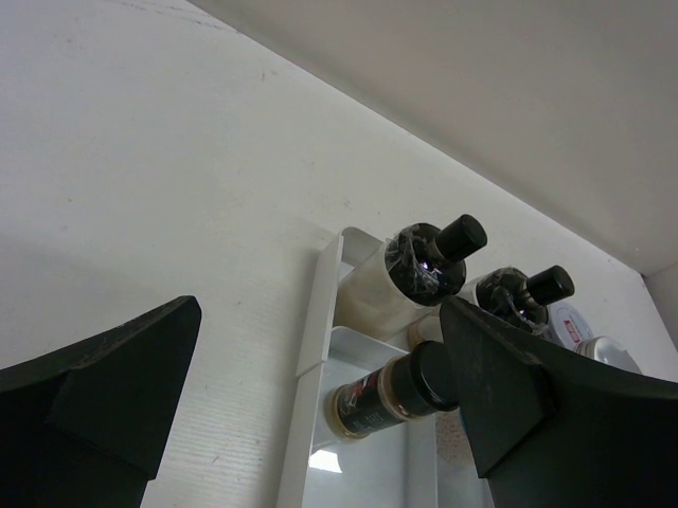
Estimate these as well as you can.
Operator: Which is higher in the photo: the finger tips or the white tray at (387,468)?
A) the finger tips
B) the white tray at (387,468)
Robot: A
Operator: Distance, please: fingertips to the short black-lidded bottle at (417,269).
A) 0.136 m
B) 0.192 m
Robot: A
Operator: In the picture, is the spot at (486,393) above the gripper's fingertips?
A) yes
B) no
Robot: B
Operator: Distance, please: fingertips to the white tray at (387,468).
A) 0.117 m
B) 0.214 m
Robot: B
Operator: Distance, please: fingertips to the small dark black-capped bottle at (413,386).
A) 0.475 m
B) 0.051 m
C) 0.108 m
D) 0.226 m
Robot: C
